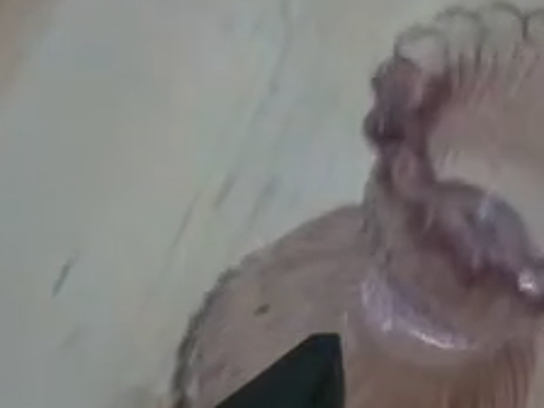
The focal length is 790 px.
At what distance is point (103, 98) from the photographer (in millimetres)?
172

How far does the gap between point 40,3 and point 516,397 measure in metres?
0.13

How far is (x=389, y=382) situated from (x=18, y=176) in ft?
0.27

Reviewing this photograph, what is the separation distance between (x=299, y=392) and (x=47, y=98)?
0.11 metres

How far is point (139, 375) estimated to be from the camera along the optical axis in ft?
0.47

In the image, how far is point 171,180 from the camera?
165 millimetres

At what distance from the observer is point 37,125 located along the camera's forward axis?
0.17 m

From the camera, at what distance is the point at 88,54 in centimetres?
17.8

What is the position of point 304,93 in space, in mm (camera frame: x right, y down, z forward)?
(8, -25, 182)

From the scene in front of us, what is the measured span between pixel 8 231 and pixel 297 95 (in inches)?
2.67

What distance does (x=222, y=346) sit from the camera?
0.15 m

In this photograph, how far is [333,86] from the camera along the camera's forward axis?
184mm

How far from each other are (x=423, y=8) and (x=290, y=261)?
86 mm

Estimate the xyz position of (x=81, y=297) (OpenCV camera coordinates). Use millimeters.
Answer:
(-34, 17, 149)

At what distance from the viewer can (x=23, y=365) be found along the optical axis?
0.14m

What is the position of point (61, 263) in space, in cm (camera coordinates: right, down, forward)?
(-3.8, 1.1, 15.2)

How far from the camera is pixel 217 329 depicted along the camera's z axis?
0.490 ft
